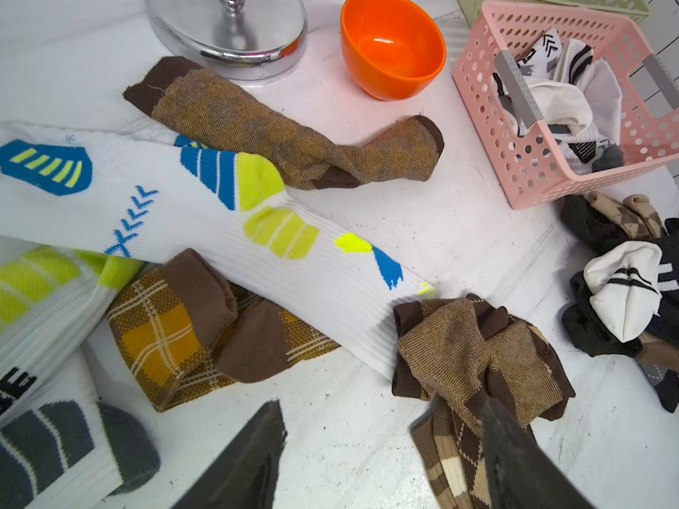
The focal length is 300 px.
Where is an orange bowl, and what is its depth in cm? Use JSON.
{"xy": [393, 45], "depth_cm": 33.8}
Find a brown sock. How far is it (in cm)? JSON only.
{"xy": [182, 95], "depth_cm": 22.5}
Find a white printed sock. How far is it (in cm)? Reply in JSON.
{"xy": [99, 192], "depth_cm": 19.8}
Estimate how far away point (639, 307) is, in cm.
29.6
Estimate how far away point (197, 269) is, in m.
0.200
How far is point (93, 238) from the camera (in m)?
0.184
